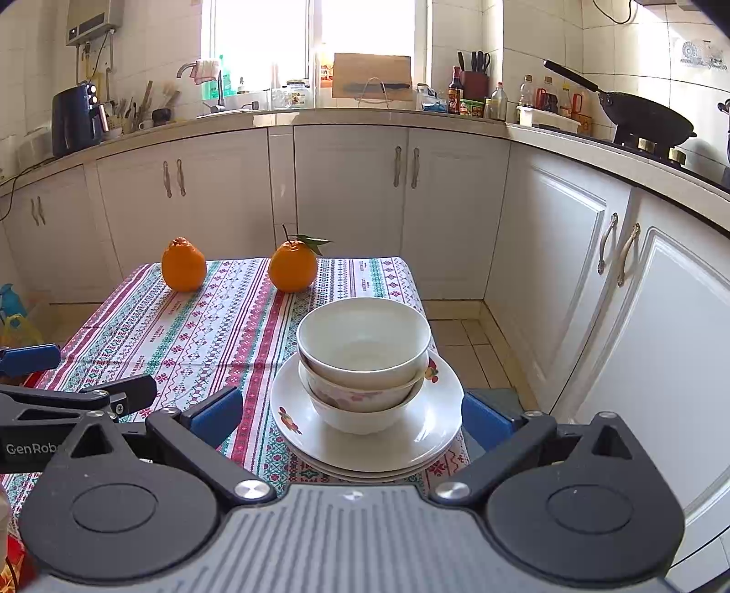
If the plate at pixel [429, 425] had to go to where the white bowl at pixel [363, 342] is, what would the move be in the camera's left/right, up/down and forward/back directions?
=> left 2 inches, then up 3 inches, then forward 0 inches
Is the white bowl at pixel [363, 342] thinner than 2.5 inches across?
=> no
